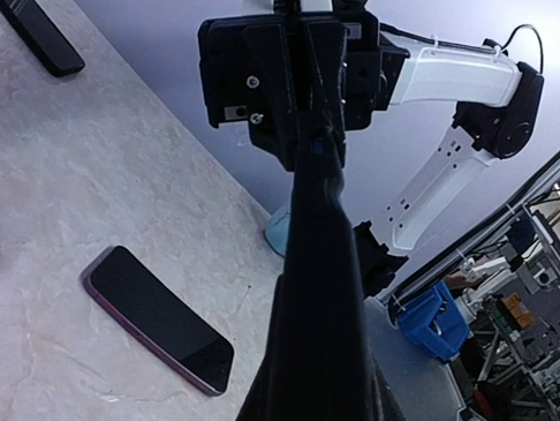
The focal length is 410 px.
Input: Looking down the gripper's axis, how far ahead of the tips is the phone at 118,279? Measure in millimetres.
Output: Roughly 159 millimetres
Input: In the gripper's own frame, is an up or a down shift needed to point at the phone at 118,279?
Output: Down
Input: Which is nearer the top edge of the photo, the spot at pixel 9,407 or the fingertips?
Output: The fingertips
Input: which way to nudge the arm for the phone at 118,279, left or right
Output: Left
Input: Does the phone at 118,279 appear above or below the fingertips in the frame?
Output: Above
